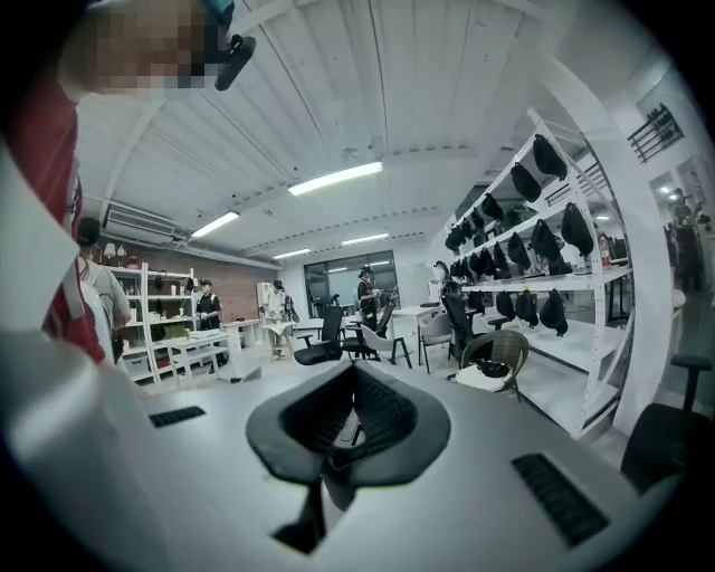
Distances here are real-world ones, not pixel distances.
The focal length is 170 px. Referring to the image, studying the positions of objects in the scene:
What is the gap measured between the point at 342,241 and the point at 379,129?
3052mm

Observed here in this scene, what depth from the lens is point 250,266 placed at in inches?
187.90

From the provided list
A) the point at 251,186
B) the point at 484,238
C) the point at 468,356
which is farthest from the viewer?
the point at 251,186

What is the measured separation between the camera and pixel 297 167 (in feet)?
6.51

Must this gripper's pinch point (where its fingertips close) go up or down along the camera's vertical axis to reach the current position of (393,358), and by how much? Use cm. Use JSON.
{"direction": "down", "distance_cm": 78.0}

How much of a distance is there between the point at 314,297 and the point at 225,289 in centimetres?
251.0

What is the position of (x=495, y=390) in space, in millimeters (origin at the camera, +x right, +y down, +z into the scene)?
(862, 694, 749)

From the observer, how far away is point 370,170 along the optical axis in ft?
5.78

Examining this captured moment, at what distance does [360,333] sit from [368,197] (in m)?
2.46

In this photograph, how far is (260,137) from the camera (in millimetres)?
1389

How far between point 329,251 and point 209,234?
3.06 metres

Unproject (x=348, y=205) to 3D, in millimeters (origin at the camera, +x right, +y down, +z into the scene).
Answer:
(-177, -1499, 3226)

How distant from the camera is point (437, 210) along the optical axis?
3697 mm

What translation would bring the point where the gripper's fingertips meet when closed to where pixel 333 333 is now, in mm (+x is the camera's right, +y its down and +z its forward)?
(-291, 645, 1969)

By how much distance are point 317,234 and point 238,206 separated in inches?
80.31

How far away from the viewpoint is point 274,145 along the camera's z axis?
1551mm

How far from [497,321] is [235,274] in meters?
5.68

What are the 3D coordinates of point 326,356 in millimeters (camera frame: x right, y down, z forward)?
(-356, 928, 1872)

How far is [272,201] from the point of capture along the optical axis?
2458mm

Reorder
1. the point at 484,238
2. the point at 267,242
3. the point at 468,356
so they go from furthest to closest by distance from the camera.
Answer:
the point at 267,242 > the point at 484,238 > the point at 468,356

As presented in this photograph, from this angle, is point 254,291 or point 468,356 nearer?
point 468,356

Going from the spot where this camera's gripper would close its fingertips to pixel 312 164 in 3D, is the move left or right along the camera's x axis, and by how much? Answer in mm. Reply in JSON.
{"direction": "left", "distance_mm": 600}

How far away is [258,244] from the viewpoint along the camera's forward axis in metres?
4.36

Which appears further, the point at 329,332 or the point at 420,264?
the point at 420,264

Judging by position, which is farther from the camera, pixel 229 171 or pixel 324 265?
pixel 324 265

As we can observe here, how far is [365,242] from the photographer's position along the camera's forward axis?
4669mm

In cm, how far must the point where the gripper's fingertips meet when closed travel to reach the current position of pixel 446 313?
200.4
